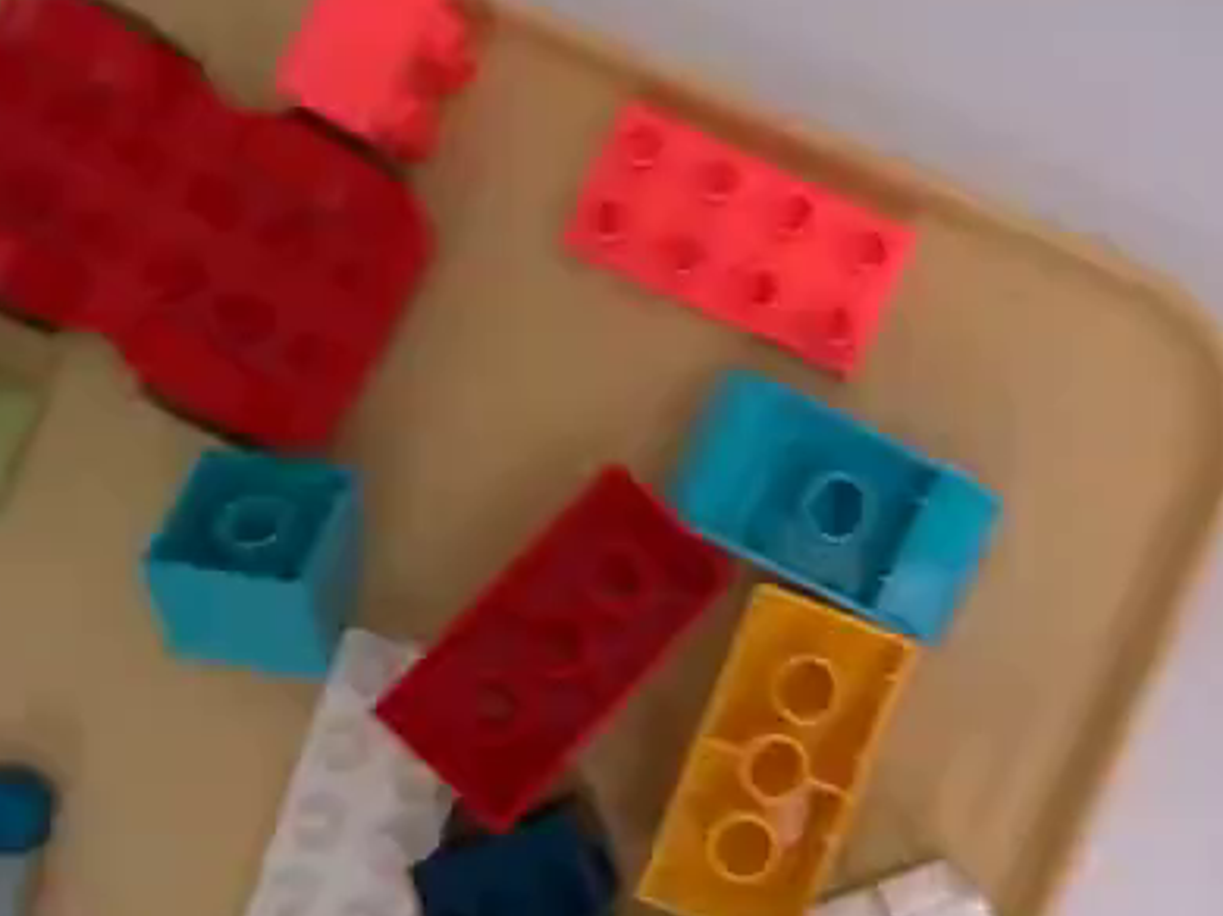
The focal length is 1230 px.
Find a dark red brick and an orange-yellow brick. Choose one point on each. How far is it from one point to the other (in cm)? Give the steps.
Dark red brick: at (553, 647), depth ≈ 22.6 cm
Orange-yellow brick: at (782, 760), depth ≈ 23.4 cm
Gap in the image plane ≈ 4.8 cm
Depth gap = 23.4 - 22.6 = 0.8 cm
Total distance = sqrt(gap in the image plane^2 + depth gap^2) = sqrt(4.8^2 + 0.8^2) = 4.9 cm
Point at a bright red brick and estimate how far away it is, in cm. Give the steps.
Position in the image: (744, 233)
Edges: (588, 170), (882, 303)
Size in the image = sqrt((882 - 588)^2 + (303 - 170)^2) = 323 px
Real size ≈ 6.5 cm
Depth = focal length * real size / size in the image = 1230 * 6.5 / 323 = 24.8 cm
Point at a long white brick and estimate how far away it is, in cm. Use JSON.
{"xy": [324, 889], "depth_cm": 24.6}
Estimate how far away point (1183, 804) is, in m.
0.26
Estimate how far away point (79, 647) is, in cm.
25.9
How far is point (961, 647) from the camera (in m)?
0.25
